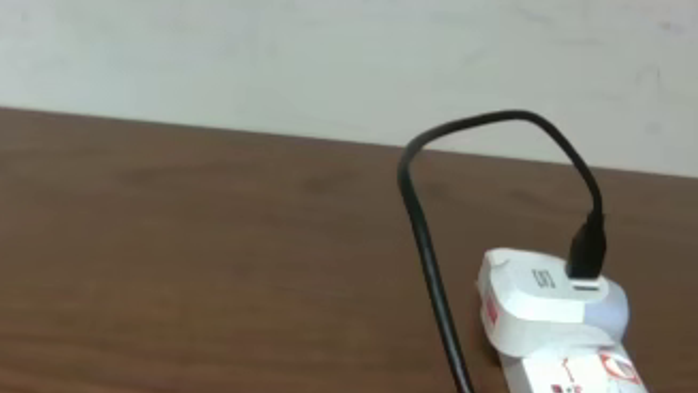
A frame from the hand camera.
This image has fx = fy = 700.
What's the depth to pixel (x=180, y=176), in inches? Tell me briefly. The estimated depth of pixel (x=180, y=176) from the camera is 20.5 in.
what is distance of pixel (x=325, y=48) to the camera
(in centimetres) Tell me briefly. Looking through the camera, pixel (x=325, y=48) is about 58.3 cm away.
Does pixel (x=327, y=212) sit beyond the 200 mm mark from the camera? yes
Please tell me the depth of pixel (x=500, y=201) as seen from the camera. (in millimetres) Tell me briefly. From the viewpoint of this photo, pixel (x=500, y=201) is 532 mm away.
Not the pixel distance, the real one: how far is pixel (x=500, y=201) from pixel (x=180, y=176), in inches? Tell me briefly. The 3D distance between pixel (x=500, y=201) and pixel (x=180, y=176) comes to 9.6 in.
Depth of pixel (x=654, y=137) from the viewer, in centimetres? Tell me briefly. The range from the camera to pixel (x=654, y=137) is 61.8 cm.
